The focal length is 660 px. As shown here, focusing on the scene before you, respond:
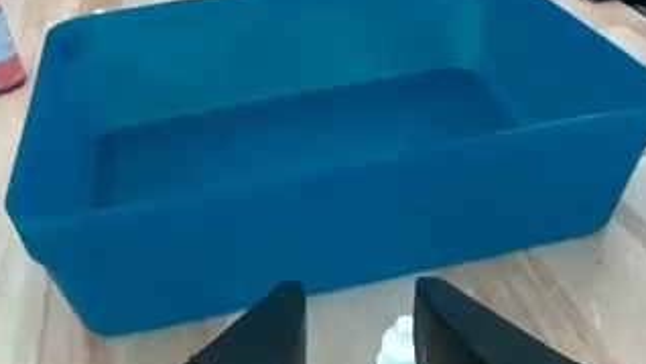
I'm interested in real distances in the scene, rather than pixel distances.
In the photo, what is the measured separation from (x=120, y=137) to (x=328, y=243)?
187 millimetres

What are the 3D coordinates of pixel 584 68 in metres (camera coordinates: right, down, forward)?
(0.121, -0.052, 0.308)

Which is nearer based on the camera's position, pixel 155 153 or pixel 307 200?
pixel 307 200

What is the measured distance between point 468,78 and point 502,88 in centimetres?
3.0

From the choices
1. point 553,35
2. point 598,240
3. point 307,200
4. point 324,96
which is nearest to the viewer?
point 307,200

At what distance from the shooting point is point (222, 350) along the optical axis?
0.254ft

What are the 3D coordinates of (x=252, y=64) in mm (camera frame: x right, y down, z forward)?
(-42, -70, 396)

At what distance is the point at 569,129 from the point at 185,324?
16.7cm

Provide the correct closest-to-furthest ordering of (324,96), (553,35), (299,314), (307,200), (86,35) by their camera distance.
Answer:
(299,314), (307,200), (553,35), (86,35), (324,96)

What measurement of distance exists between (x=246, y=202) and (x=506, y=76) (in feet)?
0.702

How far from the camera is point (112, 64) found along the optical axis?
0.376m

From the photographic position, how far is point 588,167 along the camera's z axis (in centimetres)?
26.2

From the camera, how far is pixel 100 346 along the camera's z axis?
0.850 ft

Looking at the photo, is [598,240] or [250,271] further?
[598,240]

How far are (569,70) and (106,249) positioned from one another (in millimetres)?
228

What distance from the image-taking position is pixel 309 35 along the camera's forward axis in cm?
39.6

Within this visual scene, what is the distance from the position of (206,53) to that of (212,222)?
0.181 meters

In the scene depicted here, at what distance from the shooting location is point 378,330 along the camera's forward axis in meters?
0.258

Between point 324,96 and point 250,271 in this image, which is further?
point 324,96

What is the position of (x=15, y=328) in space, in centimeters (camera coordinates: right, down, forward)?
(-12.9, 6.1, 27.0)

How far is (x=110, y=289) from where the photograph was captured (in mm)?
242

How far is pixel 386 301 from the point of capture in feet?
0.885

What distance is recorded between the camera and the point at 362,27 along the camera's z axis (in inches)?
15.79
